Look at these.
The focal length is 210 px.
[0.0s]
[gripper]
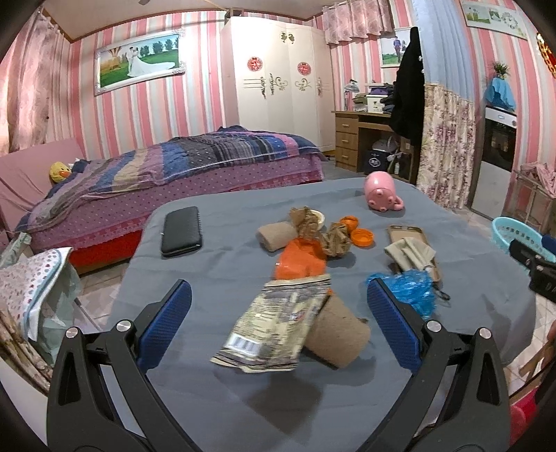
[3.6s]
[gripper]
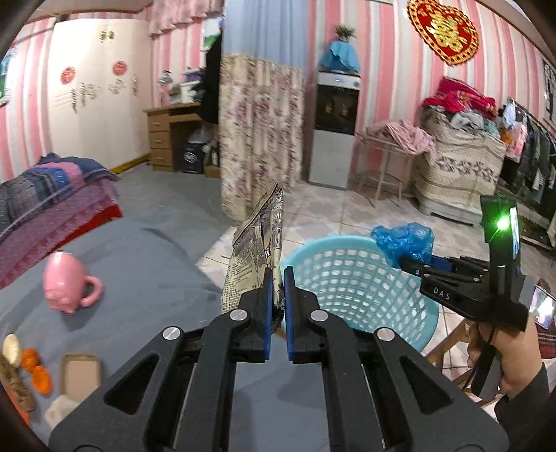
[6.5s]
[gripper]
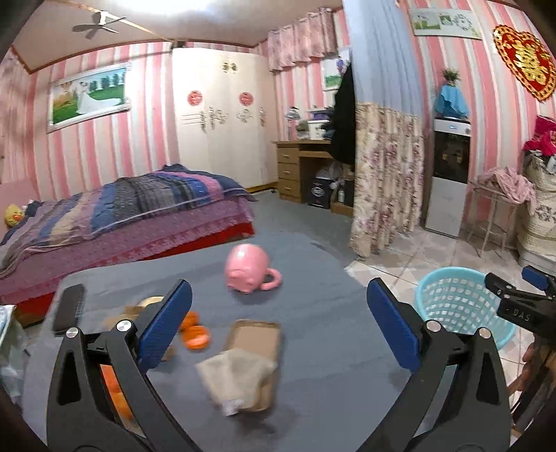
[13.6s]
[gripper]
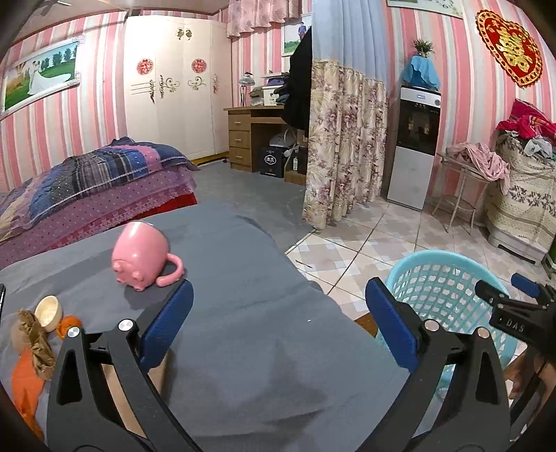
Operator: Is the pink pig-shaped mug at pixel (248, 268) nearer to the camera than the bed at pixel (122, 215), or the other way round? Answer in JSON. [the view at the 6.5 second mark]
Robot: {"value": "pink pig-shaped mug"}
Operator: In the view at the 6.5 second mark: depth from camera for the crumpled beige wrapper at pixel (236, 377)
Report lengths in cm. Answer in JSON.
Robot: {"value_cm": 19.8}
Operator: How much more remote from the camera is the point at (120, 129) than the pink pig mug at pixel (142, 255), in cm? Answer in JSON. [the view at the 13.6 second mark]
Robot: {"value_cm": 184.4}
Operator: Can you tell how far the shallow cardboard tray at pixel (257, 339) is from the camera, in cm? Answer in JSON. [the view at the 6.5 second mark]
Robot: {"value_cm": 27.9}
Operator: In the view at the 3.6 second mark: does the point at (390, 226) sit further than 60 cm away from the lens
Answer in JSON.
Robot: {"value": true}
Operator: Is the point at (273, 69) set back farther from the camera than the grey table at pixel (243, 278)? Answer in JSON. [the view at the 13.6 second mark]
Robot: {"value": true}
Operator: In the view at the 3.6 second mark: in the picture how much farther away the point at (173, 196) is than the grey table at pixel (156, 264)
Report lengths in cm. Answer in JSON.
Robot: {"value_cm": 131.3}
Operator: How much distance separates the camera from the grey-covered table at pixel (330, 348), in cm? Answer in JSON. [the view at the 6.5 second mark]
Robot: {"value_cm": 25.8}
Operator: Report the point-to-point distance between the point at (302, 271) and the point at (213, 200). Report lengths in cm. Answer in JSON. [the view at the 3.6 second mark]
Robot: {"value_cm": 135.1}
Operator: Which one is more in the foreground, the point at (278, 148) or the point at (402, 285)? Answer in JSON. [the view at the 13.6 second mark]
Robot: {"value": "point at (402, 285)"}
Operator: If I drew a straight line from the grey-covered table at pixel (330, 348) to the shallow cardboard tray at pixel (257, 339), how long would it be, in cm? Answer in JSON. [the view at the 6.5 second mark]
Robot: {"value_cm": 10.6}
